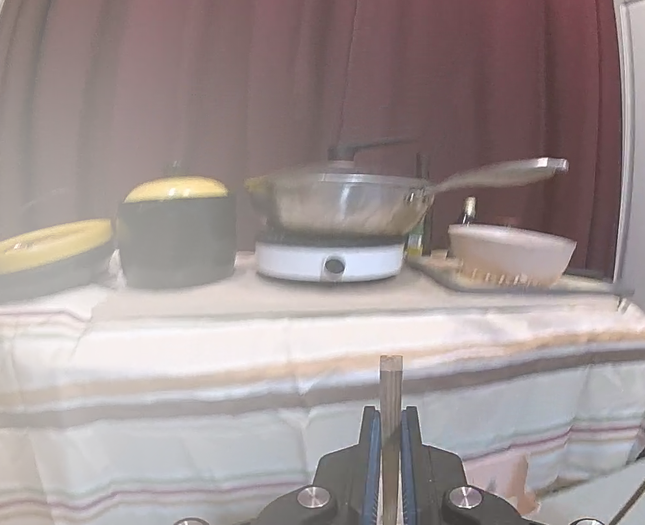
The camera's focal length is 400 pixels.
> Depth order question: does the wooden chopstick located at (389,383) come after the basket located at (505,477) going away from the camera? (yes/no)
no
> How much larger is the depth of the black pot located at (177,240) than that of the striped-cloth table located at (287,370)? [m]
0.132 m
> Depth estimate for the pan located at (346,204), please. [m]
0.551 m
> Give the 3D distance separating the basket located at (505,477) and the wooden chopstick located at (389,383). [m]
0.347 m
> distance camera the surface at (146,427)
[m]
0.452 m
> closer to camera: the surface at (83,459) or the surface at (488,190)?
the surface at (83,459)
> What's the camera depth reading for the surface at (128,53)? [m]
0.808 m
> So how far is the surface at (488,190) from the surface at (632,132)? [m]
0.534 m
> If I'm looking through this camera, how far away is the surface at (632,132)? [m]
0.904 m
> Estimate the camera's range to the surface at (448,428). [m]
0.493 m
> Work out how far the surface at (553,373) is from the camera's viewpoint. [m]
0.499 m
